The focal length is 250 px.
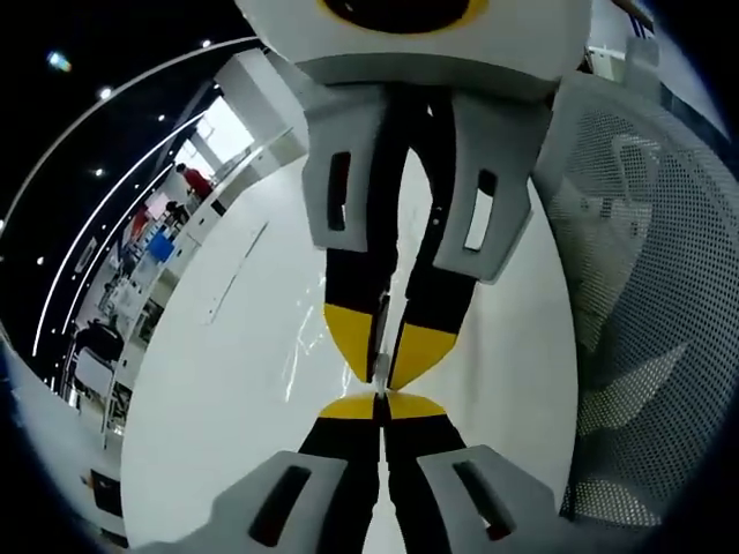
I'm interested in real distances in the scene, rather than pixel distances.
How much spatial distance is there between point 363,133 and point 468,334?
18.0 cm

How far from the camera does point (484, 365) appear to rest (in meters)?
0.173

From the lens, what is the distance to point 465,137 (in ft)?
0.199

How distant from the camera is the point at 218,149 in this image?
4392 millimetres

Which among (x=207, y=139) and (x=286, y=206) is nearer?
(x=286, y=206)

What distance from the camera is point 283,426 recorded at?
0.215 m

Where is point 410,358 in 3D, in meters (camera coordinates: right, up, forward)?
(0.015, -0.034, 0.101)

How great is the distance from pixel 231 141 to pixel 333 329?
6.154 metres

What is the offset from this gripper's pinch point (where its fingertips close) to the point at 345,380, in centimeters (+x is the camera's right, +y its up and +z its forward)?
(-2.6, -4.8, 9.8)

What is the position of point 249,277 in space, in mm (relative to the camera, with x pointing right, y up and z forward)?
(-250, 2, 443)

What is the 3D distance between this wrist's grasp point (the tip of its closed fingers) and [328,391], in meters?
0.123

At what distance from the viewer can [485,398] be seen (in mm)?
157

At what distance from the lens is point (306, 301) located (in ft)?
1.040

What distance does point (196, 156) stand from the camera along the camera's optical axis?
446.2cm

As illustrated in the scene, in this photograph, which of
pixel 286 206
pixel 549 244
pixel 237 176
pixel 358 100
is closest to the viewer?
pixel 358 100

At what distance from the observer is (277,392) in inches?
9.68

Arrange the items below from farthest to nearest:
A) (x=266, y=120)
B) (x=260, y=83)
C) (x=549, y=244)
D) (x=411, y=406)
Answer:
(x=266, y=120) → (x=260, y=83) → (x=549, y=244) → (x=411, y=406)

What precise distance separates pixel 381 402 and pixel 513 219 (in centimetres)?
9.2

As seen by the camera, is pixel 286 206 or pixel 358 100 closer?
pixel 358 100

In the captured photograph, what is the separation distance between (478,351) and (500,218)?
14.5 centimetres

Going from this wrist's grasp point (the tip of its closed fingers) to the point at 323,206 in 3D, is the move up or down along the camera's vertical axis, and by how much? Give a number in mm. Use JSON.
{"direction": "up", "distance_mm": 77}

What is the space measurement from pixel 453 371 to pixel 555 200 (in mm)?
231

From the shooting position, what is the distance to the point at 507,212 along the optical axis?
0.222ft

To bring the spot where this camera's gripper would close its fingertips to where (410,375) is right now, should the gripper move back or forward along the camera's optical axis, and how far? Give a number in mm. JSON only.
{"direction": "back", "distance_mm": 19}

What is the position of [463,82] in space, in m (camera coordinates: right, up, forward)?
(0.025, 0.056, 0.050)

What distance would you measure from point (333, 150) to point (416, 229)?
0.242 meters
